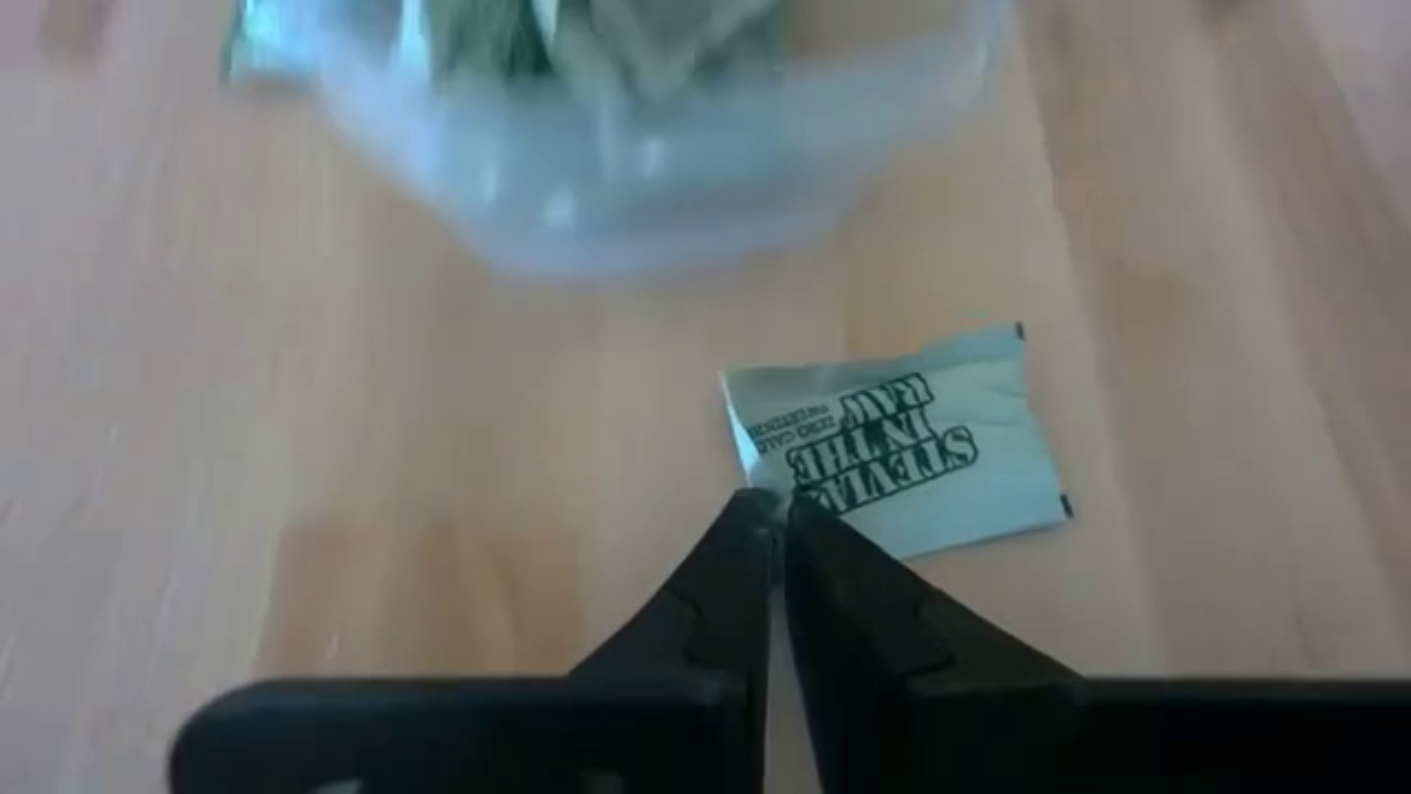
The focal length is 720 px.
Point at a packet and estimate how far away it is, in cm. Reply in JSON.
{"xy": [905, 440], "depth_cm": 10.8}
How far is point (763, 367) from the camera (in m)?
0.108
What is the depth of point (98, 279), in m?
0.100
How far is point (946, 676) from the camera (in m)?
0.057
